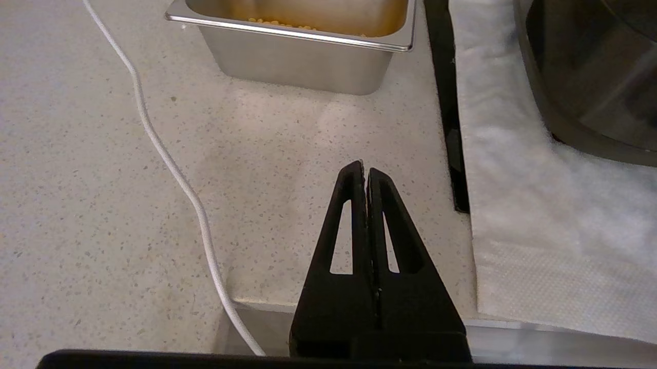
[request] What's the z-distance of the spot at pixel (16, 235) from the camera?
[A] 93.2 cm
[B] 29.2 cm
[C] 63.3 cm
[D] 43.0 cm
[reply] B
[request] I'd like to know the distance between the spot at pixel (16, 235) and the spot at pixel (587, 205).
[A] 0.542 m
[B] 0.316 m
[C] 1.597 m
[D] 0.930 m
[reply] A
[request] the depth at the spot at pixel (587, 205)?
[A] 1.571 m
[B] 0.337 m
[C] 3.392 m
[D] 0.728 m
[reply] B
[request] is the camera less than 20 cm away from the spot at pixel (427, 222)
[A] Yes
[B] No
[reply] B
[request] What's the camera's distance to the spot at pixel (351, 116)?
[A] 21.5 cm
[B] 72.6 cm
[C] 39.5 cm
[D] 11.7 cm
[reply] C
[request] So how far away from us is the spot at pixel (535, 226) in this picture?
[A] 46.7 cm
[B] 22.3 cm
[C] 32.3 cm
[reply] C
